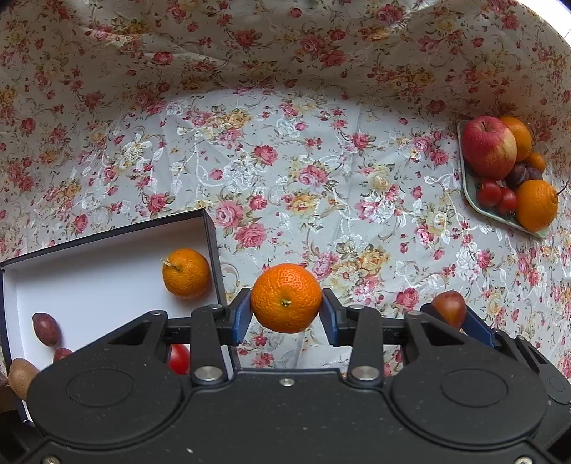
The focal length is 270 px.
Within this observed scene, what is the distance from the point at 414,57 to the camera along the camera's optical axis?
236 millimetres

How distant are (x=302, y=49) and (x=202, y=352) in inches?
12.50

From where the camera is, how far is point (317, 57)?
266 mm

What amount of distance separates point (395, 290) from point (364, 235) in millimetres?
63

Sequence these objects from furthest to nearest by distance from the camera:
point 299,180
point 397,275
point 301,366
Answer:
point 299,180 → point 397,275 → point 301,366

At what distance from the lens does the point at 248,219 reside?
10.06 inches

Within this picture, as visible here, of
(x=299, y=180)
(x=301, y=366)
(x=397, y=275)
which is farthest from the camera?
(x=299, y=180)

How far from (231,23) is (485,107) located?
1.164ft

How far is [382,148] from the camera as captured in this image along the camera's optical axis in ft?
0.935

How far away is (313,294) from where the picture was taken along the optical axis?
136 mm

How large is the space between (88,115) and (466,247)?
1.700ft

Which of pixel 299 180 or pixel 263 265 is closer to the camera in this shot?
pixel 263 265

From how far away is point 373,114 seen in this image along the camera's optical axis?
30.0 cm

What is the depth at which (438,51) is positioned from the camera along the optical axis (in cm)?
22.0

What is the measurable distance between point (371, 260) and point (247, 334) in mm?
135

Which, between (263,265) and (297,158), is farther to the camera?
(297,158)

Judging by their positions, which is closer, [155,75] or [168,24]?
[168,24]

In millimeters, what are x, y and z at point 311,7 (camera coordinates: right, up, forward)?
(25, 246, 213)

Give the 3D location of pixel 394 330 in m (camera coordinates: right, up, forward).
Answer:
(0.041, -0.038, 0.092)

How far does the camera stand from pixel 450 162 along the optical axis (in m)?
0.282

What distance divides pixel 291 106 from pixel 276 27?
103 millimetres

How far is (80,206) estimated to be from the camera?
0.256 metres

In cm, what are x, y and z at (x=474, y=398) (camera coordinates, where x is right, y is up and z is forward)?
(4.4, -3.9, 4.2)
